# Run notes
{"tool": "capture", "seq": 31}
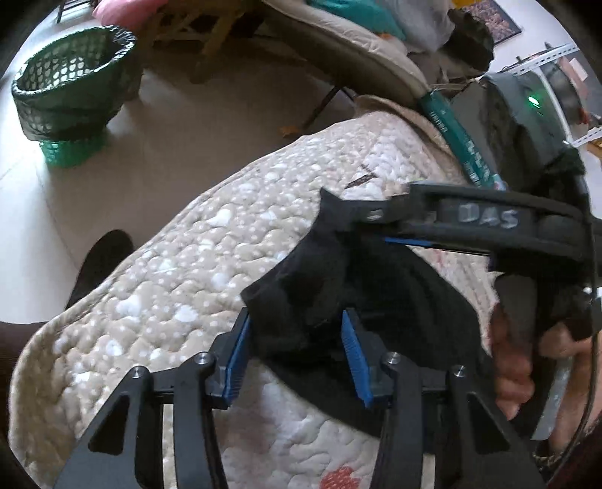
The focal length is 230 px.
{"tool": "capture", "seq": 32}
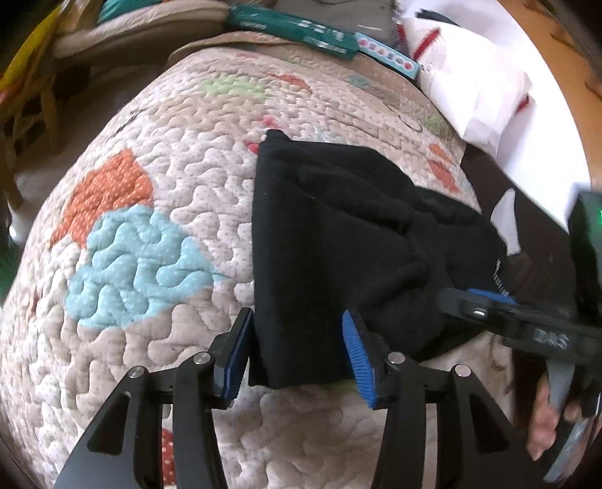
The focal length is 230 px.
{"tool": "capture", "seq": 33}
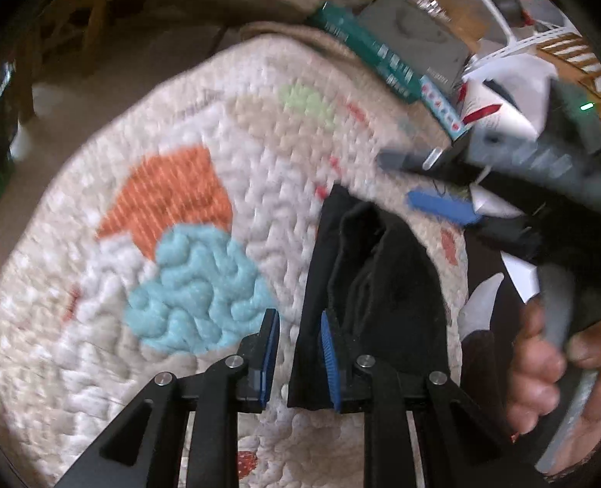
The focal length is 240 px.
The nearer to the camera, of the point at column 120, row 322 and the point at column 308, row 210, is the point at column 120, row 322.
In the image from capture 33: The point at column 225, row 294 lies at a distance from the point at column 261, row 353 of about 2.8 inches.
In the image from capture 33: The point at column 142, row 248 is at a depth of 4.7 inches.
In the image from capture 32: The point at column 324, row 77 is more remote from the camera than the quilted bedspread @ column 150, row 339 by 11.2 inches.
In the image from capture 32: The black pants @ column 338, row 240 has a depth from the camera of 5.9 inches.
